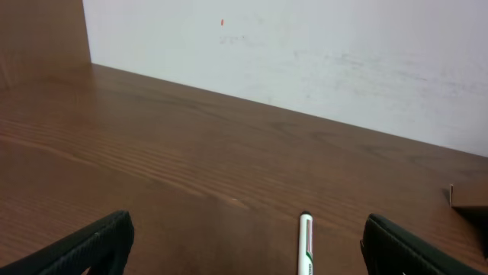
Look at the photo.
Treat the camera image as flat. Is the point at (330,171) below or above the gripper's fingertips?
above
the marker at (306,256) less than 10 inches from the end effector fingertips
yep
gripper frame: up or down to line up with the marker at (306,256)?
down
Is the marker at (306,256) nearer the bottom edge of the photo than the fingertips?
yep
